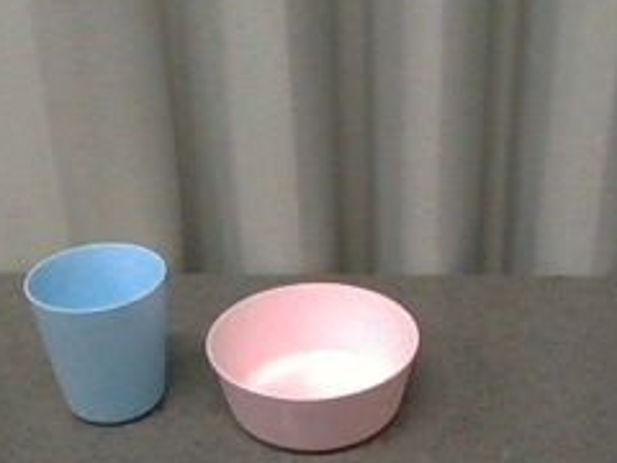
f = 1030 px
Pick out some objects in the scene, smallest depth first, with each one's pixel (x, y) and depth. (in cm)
- blue cup: [98, 312], 54.4 cm
- pink bowl: [304, 366], 63.6 cm

